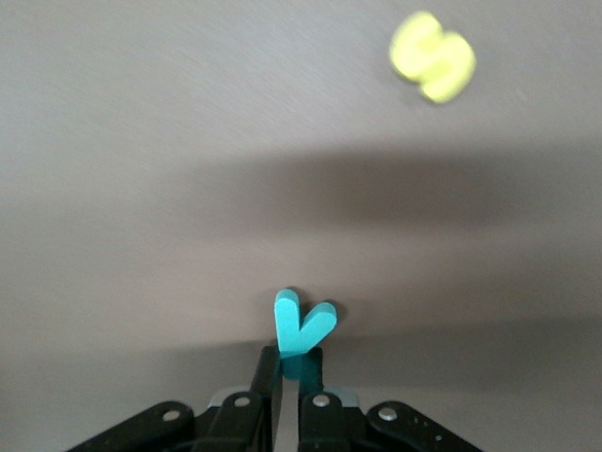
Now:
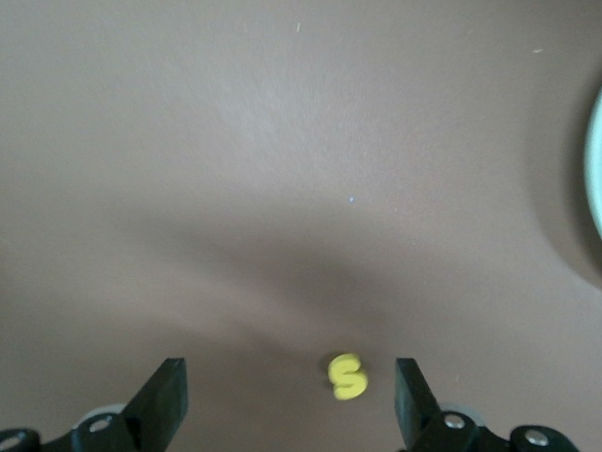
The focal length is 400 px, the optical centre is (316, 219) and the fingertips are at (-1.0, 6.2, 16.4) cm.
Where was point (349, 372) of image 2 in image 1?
[430, 45]
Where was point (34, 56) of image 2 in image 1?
out of view
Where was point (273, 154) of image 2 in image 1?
out of view
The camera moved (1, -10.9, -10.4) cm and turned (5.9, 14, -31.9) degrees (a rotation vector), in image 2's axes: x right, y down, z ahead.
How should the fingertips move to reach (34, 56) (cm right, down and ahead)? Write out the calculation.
In image 1: out of view, so can't triangulate
Estimated depth ≈ 22.2 cm
Right of the camera ≈ -15.8 cm
Down from the camera ≈ -9.2 cm
Offset = (right, down, depth) - fingertips = (-15.8, -9.2, 22.2) - (-1.0, 6.2, 16.4) = (-14.8, -15.4, 5.8) cm
Between the fingers? no
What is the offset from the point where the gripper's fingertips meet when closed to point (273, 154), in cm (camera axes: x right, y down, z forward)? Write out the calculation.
In image 1: out of view, so can't triangulate
Estimated depth ≈ 23.2 cm
Right of the camera = (x - centre x) × depth / focal length = (273 - 316) × 23.2 / 400 = -2.5 cm
Down from the camera = (y - centre y) × depth / focal length = (154 - 219) × 23.2 / 400 = -3.8 cm
Offset = (right, down, depth) - fingertips = (-2.5, -3.8, 23.2) - (-1.0, 6.2, 16.4) = (-1.5, -10.0, 6.8) cm
Between the fingers? no
